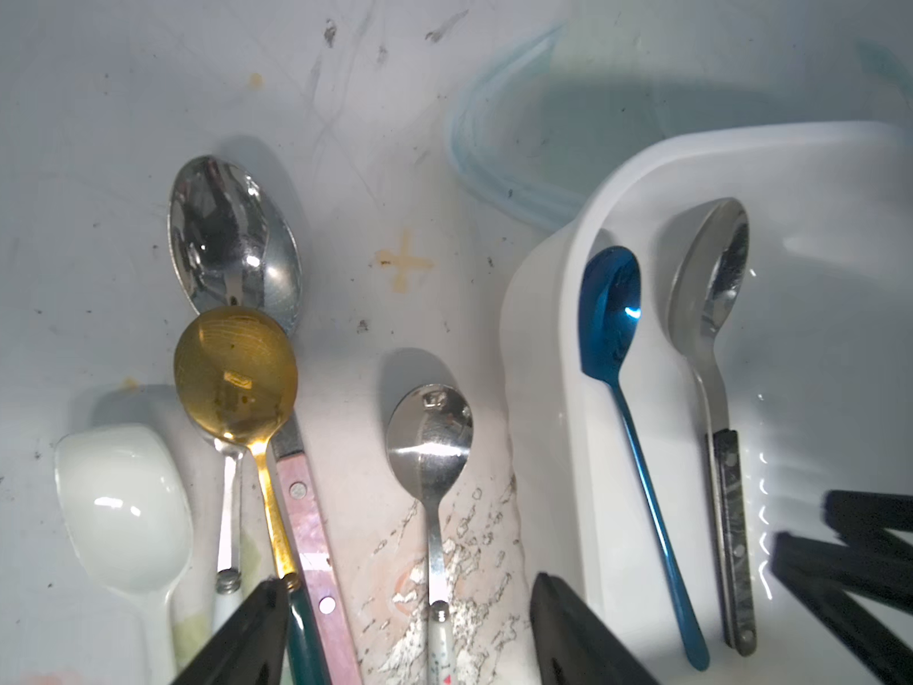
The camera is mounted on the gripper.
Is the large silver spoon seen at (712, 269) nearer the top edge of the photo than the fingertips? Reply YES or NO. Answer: YES
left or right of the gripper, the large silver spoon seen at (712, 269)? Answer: Right
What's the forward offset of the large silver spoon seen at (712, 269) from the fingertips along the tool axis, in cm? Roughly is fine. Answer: 9 cm
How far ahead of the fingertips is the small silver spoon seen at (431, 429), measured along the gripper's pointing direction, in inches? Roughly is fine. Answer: 2 in
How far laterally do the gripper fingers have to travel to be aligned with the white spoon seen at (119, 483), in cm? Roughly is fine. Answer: Left 10 cm
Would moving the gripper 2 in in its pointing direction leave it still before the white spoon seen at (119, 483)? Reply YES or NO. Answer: NO
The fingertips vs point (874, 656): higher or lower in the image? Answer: Higher
